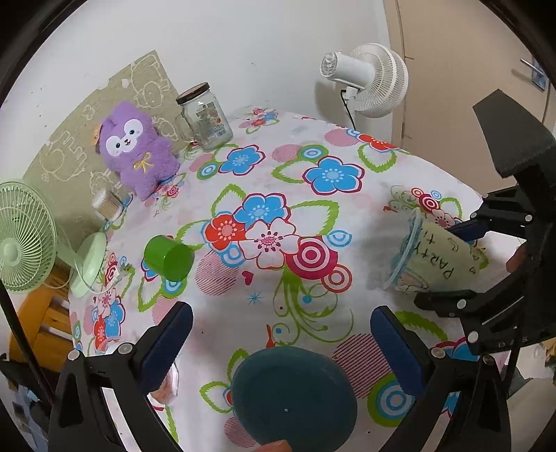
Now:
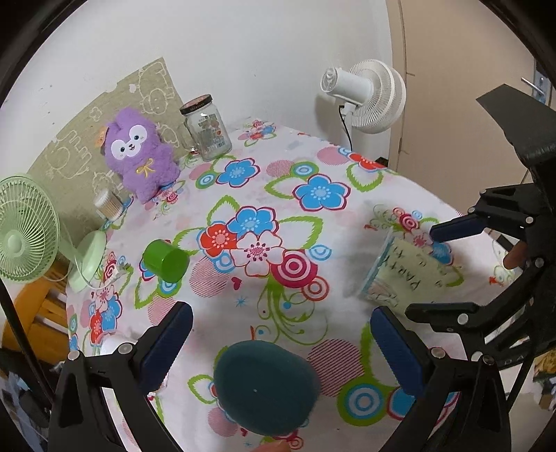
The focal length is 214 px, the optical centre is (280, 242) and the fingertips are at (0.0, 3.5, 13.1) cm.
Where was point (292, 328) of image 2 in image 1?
[313, 325]
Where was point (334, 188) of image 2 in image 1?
[347, 170]
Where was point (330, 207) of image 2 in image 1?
[344, 189]
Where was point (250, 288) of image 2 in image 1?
[264, 281]
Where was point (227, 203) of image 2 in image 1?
[232, 192]
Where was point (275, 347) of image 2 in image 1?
[294, 349]
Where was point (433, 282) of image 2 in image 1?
[467, 269]
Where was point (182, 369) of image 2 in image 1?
[193, 375]
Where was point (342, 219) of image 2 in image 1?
[358, 201]
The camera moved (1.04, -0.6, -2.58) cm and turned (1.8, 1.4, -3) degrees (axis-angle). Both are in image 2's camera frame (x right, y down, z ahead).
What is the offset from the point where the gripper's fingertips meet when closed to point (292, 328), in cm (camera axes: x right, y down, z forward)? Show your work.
Match in image 1: (313, 325)
Lens distortion: too large to triangulate
Depth by eye ≈ 21.2 cm
Right of the camera ≈ 1.2 cm
Down from the camera ≈ 9.0 cm
From the fingertips = (right, down, depth) − fingertips = (1.2, 9.0, 21.2) − (0.0, 3.5, 13.1) = (1.2, 5.5, 8.1) cm
Would the fingertips close on that exact spot? no
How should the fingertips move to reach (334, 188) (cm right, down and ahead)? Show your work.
Match in image 1: (347, 170)
Lens distortion: too large to triangulate
Depth by eye ≈ 30.9 cm
Right of the camera ≈ 8.2 cm
Down from the camera ≈ -8.1 cm
From the fingertips = (right, down, depth) − fingertips = (8.2, -8.1, 30.9) − (0.0, 3.5, 13.1) = (8.2, -11.6, 17.8) cm
Would the fingertips close on that exact spot? no
